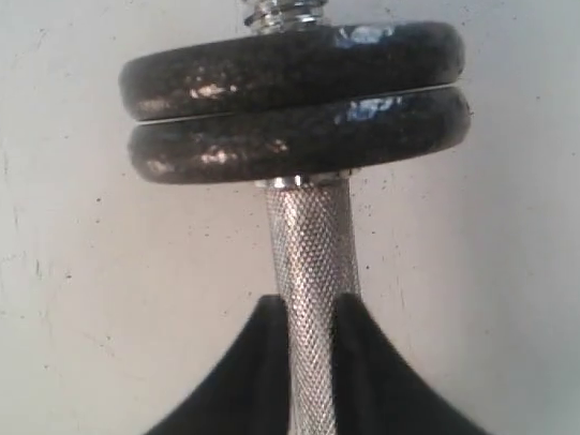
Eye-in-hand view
estimated depth of the dumbbell bar at column 312, row 249 = 114 mm
camera depth of the spot at pixel column 182, row 220 = 194 mm
black plate position in the image = column 292, row 65
